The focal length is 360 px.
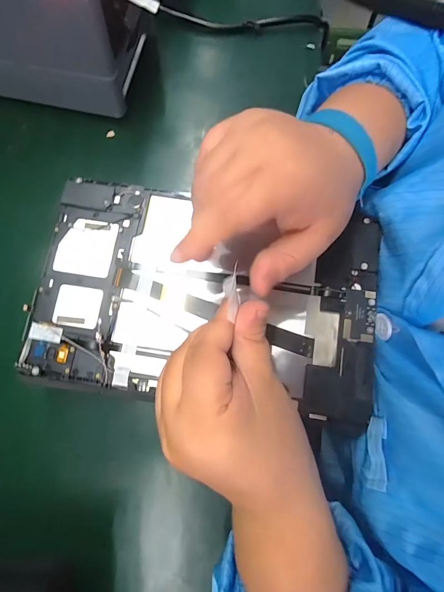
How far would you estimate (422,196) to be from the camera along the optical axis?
8.79 inches

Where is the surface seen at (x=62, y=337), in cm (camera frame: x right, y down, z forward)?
(-10.8, 2.8, 24.0)

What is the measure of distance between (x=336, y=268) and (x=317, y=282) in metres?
0.017

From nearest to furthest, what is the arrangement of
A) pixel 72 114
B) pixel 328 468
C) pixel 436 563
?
pixel 436 563 → pixel 328 468 → pixel 72 114

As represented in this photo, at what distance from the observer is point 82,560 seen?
0.836ft

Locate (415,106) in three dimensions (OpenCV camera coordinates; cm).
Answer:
(13.2, -12.9, 24.2)

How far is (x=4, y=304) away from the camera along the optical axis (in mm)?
330

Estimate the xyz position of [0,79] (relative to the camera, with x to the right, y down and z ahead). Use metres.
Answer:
(-0.199, -0.195, 0.320)

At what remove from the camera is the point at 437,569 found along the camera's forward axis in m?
0.170

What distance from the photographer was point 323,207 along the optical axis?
0.180m

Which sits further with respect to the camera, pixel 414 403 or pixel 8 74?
pixel 8 74

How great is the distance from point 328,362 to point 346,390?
0.020 m

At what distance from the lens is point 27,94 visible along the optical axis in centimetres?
33.1

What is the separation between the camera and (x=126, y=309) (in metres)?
0.250

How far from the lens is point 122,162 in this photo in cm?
34.8

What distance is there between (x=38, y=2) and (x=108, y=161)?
0.126 meters

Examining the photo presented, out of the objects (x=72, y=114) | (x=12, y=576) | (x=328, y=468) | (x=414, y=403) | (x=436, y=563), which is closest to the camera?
(x=436, y=563)

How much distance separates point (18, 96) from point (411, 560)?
0.461 metres

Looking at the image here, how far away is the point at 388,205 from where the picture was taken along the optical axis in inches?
9.55

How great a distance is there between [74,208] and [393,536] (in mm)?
294

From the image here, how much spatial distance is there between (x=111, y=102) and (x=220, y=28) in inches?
5.95

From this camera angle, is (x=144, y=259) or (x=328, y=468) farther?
(x=328, y=468)
